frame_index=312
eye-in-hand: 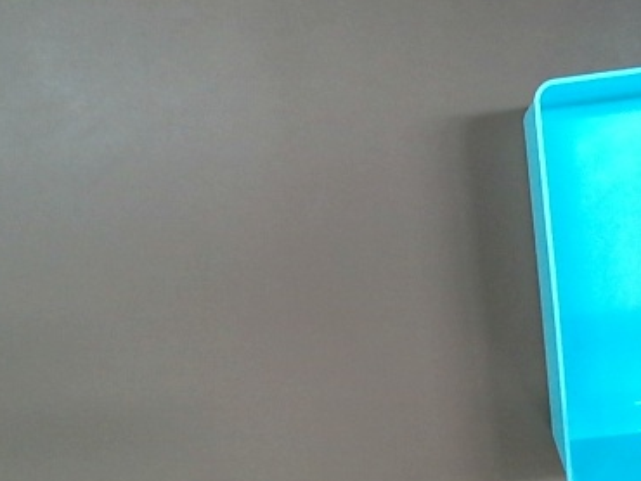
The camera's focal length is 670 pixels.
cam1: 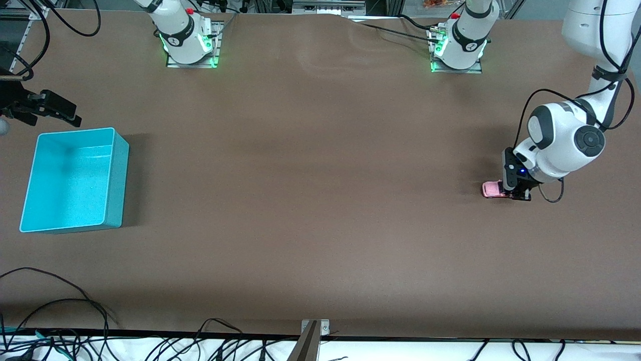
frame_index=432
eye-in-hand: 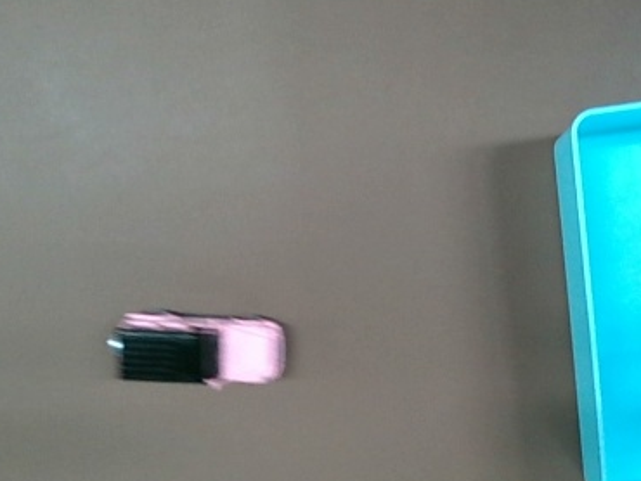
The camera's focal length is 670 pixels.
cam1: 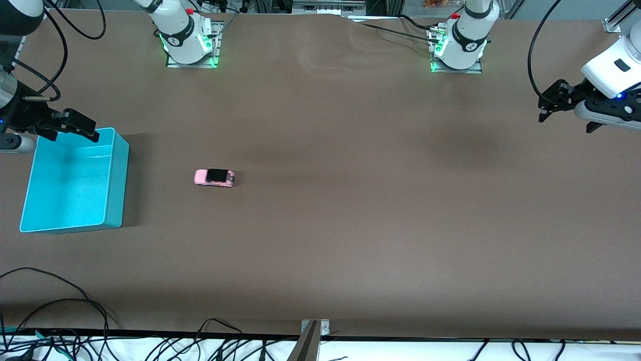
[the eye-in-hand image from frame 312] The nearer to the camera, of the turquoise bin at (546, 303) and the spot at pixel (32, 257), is the turquoise bin at (546, 303).
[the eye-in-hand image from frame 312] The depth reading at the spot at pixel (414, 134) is 57.4cm.
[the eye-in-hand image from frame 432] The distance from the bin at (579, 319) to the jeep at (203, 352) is 30.3cm.
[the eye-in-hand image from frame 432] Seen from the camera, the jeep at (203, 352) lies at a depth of 56.1cm.
